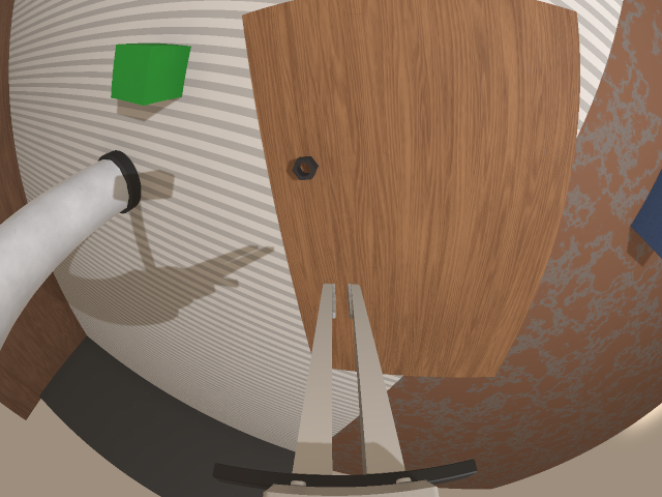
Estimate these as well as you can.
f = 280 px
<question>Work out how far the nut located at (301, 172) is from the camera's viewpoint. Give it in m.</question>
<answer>Depth: 0.247 meters.</answer>
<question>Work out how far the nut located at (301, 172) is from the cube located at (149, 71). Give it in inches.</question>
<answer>I get 6.7 inches.</answer>
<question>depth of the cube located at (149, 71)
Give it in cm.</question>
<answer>About 17.0 centimeters.</answer>
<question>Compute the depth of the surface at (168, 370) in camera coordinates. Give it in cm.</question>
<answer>I'd say 65.4 centimeters.</answer>
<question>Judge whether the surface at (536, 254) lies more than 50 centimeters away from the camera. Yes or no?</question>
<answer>No.</answer>
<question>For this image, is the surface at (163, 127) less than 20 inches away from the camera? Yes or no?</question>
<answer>Yes.</answer>
